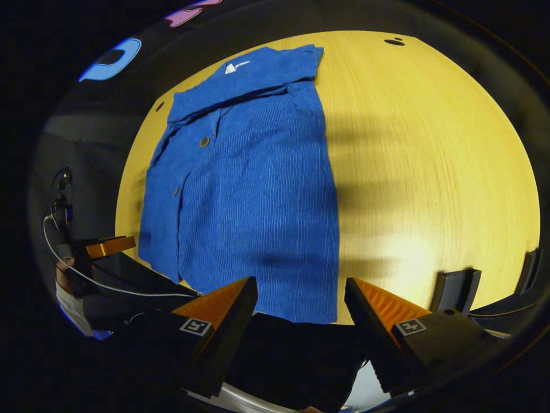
- Which is closest to the camera between the spot at <377, 276> and the spot at <230, 125>?
- The nearer one is the spot at <377, 276>.
- Find the distance between the table at <440, 172> and the camera. (Unit: mm)
- 139 mm or so.
- i need the depth for the spot at <357, 214>
(Unit: mm)
- Roughly 178 mm from the viewpoint.
- I want to know how far the spot at <231, 331> is from the camera. (Unit: mm)
- 72 mm from the camera.
- I want to know how far the table at <440, 172> is from the spot at <230, 125>. (Unit: mm)
- Around 316 mm.
- What's the depth of the spot at <176, 178> in this frame in mm?
- I'd say 298 mm.
- How far is the spot at <150, 210> to the spot at <176, 178> in mm?
- ~121 mm
- Compute the norm of the vector from the spot at <231, 331> to the spot at <357, 214>. (Unit: mm)
- Close to 166 mm.
